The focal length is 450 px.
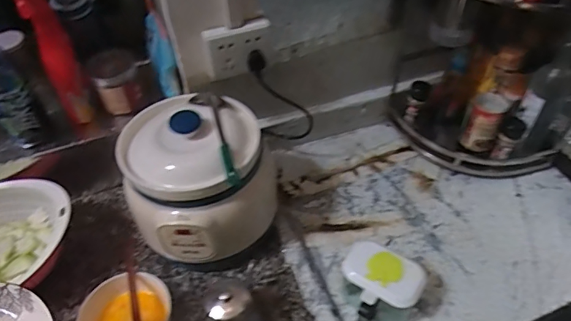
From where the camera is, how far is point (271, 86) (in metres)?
0.819

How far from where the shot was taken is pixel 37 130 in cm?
76.2

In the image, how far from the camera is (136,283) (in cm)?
67.0

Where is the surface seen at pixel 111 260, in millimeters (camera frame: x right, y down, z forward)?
(-291, 167, 758)

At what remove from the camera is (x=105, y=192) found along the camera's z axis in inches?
34.26

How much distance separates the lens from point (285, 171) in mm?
893

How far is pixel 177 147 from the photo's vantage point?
2.145 feet

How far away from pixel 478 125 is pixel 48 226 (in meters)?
0.778

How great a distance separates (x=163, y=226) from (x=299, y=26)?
394 millimetres

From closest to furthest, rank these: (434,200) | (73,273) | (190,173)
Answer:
(190,173) → (73,273) → (434,200)

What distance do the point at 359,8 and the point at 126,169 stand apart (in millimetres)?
473

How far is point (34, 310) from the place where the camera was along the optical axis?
19.00 inches

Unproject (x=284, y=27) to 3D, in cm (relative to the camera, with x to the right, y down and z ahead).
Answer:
(-0.2, -22.0, 75.2)

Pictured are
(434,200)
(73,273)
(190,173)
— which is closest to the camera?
(190,173)

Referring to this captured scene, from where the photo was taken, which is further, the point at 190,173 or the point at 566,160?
the point at 566,160

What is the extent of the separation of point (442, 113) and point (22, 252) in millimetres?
812

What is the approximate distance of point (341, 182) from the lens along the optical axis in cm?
88.2

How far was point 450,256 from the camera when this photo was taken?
2.513ft

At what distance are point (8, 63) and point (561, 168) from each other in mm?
983

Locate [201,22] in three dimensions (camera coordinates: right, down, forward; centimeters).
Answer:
(-12.9, -21.3, 70.1)

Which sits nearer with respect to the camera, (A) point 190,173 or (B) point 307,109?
(A) point 190,173

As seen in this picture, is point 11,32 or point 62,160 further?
point 62,160

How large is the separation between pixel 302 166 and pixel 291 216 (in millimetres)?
125
